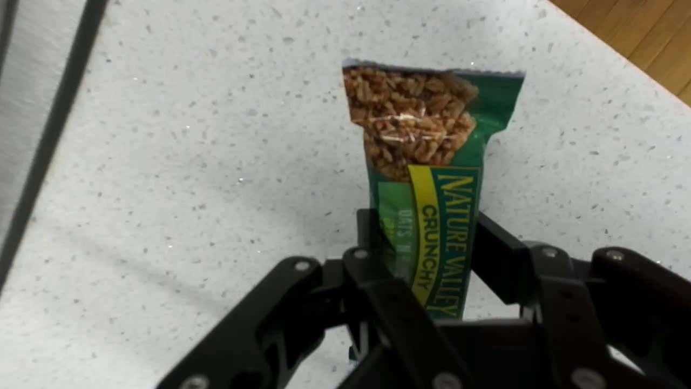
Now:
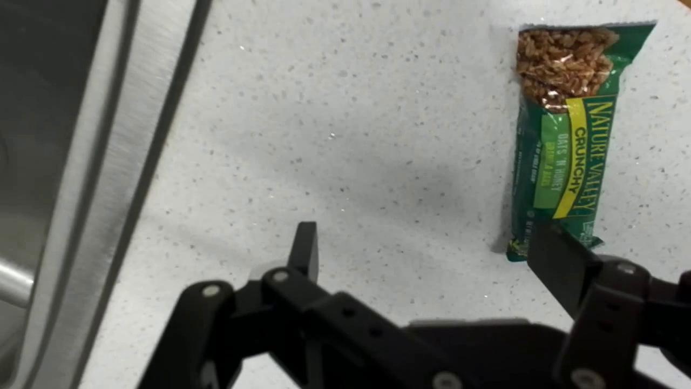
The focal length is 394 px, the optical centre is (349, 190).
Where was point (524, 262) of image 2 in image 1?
hidden
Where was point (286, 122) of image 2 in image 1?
[187, 164]
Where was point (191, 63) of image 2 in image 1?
[75, 92]
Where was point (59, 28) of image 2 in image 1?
out of view
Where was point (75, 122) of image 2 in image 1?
out of view
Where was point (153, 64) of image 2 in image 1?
[28, 91]
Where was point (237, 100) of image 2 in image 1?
[130, 136]
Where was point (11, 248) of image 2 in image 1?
out of view
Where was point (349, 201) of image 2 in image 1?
[261, 255]
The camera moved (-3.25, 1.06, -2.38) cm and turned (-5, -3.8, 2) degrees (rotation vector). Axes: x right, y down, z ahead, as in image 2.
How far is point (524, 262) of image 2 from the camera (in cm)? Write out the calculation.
In image 1: hidden, so can't triangulate
Estimated depth ≈ 25.6 cm
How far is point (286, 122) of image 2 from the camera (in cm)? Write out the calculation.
In image 1: (187, 164)
Lens distortion: small
Corrected for the turn = (187, 164) rotated by (5, 3.8, -2) degrees = (214, 135)
Parallax in x = 214 − 286 = -72 px
Pixels from centre = 214 − 349 = -135 px
Depth = (focal length × move right − pixels from centre × move ahead) / parallax = (394 × (-3.25) − (-135) × (-2.38)) / (-72) = (-1280.5 − 321.3) / (-72) = -1601.8 / (-72) = 22.2 cm
